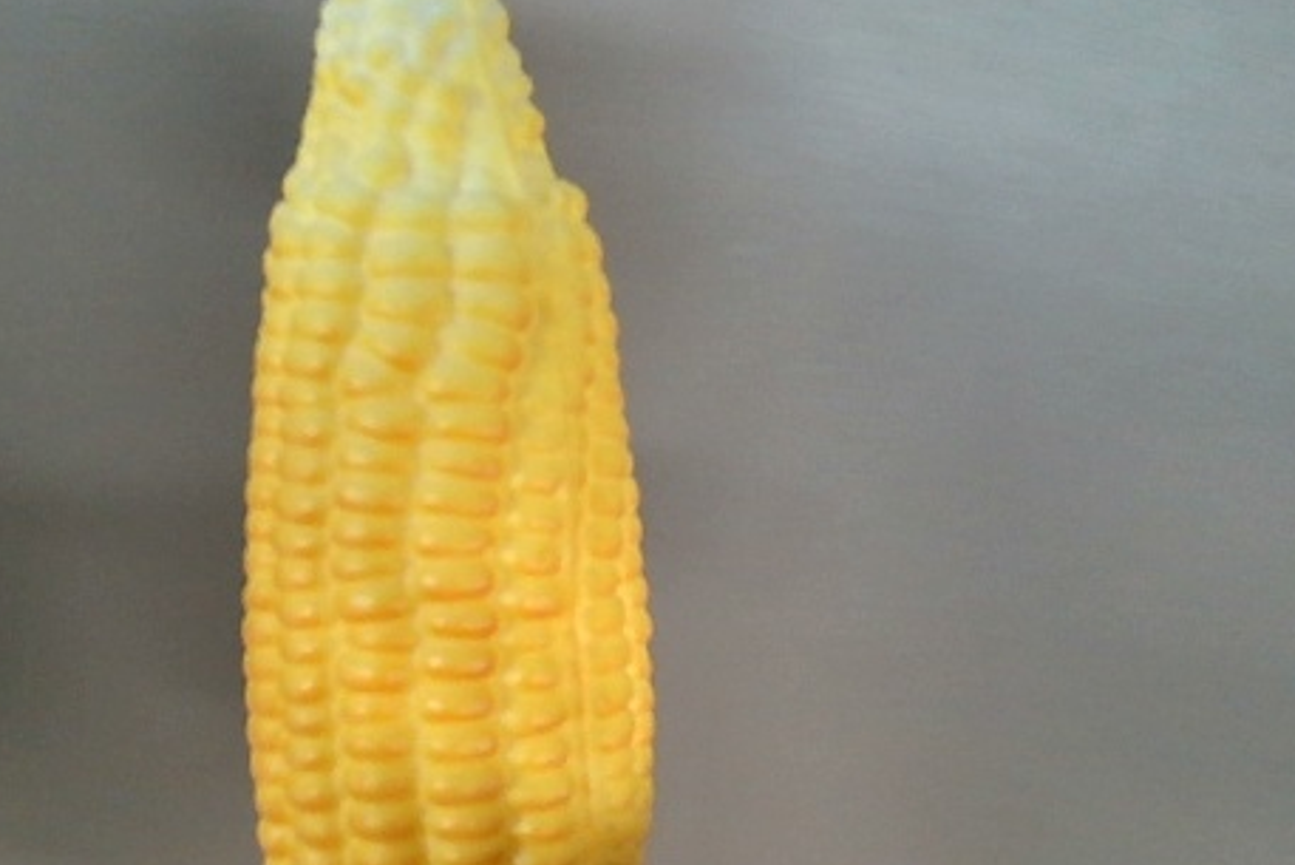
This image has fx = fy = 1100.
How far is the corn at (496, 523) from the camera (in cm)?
11.0
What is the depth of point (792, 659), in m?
0.284
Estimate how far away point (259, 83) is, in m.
0.247
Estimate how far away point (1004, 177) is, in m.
0.237
